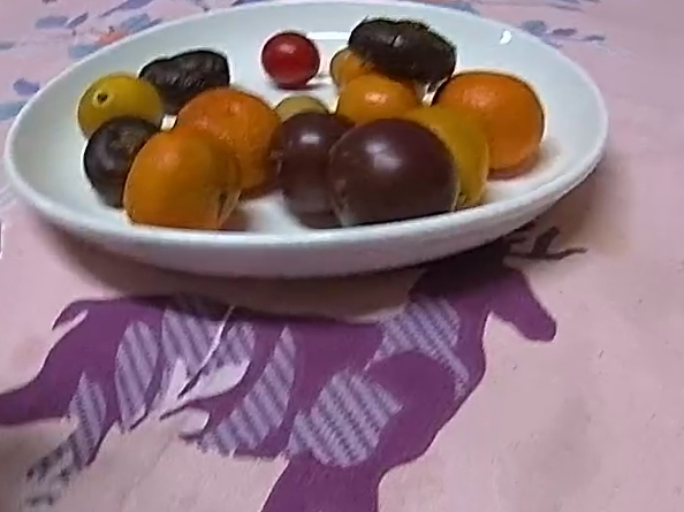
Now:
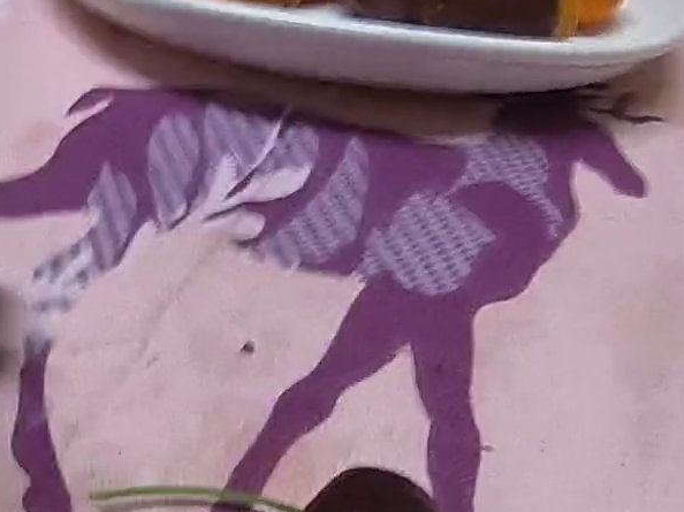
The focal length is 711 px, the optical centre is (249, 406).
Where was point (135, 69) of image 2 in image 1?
[106, 281]
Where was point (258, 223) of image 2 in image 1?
[203, 418]
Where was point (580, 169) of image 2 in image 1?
[492, 323]
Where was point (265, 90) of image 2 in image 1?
[213, 291]
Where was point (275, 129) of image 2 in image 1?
[220, 329]
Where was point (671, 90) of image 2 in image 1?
[596, 214]
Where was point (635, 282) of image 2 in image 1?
[536, 425]
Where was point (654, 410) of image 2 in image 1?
out of view
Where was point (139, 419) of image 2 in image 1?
out of view
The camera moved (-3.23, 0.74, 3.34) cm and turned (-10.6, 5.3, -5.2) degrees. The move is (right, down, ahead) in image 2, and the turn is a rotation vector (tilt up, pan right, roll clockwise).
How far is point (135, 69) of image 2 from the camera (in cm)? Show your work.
Match in image 1: (106, 281)
Lens distortion: too large to triangulate
Depth ≈ 19.7 cm
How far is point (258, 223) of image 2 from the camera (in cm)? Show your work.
Match in image 1: (203, 418)
Lens distortion: small
Corrected for the turn = (203, 418) rotated by (10.6, -5.3, 5.2) degrees = (140, 277)
Disparity in x = 140 − 258 = -118 px
Pixels from centre = 140 − 249 = -109 px
Depth = (focal length × move right − pixels from centre × move ahead) / disparity = (711 × (-3.23) − (-109) × 3.34) / (-118) = (-2296.53 − (-364.06)) / (-118) = -1932.47 / (-118) = 16.4 cm
